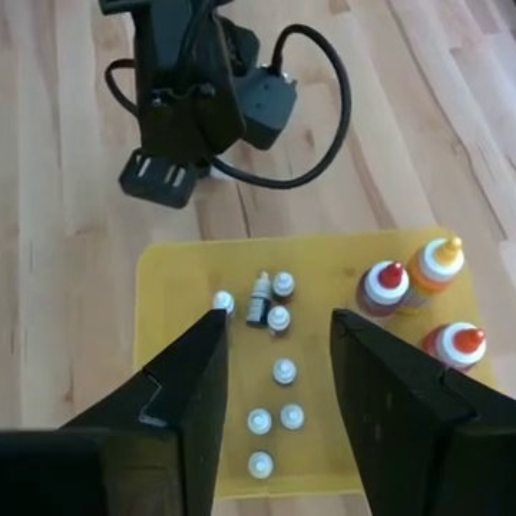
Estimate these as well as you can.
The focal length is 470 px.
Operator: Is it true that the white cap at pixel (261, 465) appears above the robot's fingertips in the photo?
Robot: No.
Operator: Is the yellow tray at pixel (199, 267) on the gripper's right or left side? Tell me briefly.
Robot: Left.
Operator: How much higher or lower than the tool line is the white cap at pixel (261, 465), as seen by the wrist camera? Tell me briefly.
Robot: Move 198 mm down.
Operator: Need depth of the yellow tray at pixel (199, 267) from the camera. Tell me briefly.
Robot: It's about 434 mm away.
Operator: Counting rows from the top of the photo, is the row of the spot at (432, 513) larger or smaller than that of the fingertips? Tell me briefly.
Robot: The row number is larger for the spot at (432, 513).
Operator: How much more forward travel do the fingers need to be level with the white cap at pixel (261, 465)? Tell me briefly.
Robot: The white cap at pixel (261, 465) is 160 mm ahead.
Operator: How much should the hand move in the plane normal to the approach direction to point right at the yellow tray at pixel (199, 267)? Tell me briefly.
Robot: You'd move 52 mm left and 107 mm down.
